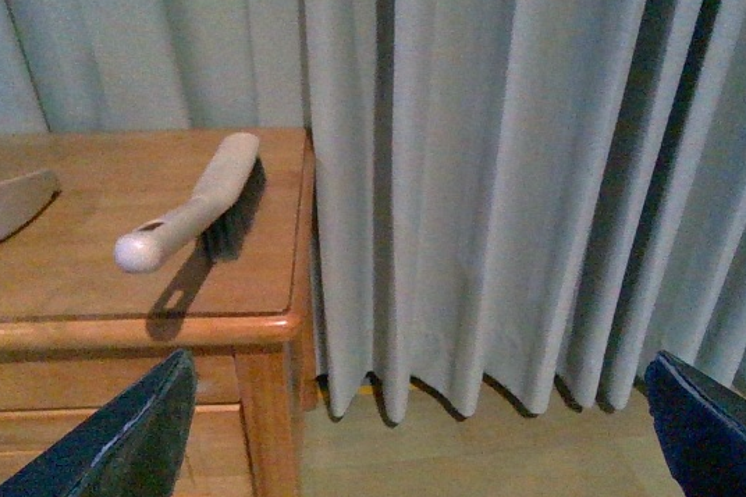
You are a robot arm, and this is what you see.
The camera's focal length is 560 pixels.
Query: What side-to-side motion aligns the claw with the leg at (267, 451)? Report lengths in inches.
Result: About 4.0 in left.
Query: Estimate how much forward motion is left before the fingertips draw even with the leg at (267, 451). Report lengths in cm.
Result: Roughly 26.4 cm ahead of the tips.
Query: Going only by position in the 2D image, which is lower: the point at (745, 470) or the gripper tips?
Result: The point at (745, 470) is lower in the 2D image.
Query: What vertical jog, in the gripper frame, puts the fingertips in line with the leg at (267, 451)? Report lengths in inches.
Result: The gripper should go 13.4 in down.
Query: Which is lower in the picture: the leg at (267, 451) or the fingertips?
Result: In the picture, the leg at (267, 451) appears lower than the fingertips.
